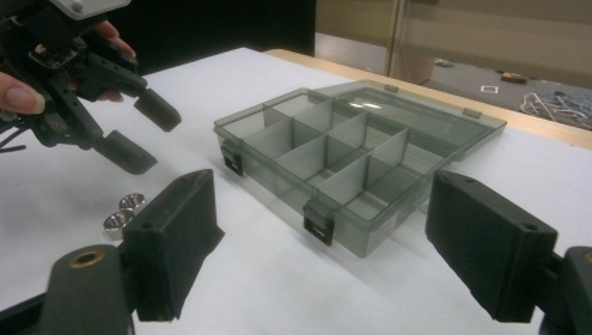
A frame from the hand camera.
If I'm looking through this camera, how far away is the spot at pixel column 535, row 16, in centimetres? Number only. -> 125.8
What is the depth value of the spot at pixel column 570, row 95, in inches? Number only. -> 74.9
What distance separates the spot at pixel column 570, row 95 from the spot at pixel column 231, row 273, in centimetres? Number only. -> 249.2
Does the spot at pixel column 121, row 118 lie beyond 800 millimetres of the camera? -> no
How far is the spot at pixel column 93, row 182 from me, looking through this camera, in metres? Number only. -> 0.305
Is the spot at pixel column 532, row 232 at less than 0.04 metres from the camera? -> no
